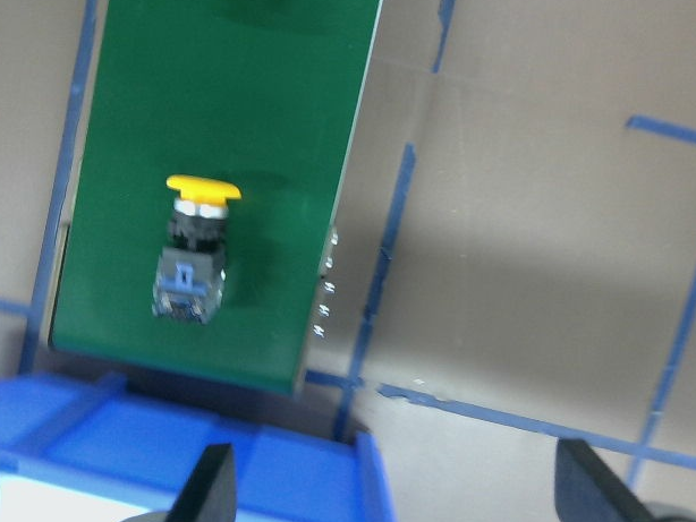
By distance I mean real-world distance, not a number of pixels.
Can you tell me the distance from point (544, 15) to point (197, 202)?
11.77 inches

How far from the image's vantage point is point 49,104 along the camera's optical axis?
1.304 feet

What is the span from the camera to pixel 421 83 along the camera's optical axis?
40.5cm

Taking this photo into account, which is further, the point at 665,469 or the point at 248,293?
the point at 665,469

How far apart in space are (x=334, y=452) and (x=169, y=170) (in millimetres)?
236

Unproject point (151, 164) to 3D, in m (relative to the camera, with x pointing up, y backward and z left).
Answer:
(0.061, -0.335, 0.125)

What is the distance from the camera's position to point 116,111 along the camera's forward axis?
331mm

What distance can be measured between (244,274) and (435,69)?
21.6cm

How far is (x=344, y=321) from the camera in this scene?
0.424 meters

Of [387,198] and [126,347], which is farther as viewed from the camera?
[387,198]

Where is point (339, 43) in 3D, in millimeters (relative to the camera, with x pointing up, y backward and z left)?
(137, -331, 5)

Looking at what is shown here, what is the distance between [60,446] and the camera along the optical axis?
0.988ft

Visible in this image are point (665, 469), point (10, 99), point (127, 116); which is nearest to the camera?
point (127, 116)

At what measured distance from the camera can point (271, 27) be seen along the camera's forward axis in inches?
12.93

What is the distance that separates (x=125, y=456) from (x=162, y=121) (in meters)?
0.206

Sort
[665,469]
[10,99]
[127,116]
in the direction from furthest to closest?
[665,469]
[10,99]
[127,116]

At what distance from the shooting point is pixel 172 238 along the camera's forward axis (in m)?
0.328

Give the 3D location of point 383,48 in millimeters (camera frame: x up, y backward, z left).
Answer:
(163, -401, -27)

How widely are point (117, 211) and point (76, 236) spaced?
0.031 meters

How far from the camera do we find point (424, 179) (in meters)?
0.413

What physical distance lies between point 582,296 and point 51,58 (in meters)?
0.454

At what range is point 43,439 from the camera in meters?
0.300

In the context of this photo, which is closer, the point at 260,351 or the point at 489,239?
the point at 260,351
